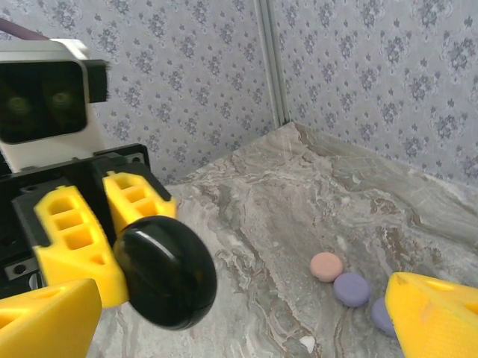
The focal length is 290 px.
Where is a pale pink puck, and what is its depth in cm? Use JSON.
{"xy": [326, 265], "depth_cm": 45.0}
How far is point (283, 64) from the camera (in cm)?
85.1
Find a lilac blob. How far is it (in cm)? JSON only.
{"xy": [351, 286], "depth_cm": 41.1}
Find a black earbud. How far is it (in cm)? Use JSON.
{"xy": [166, 264], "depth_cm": 10.7}
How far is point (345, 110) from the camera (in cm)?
73.0
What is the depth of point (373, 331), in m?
0.375
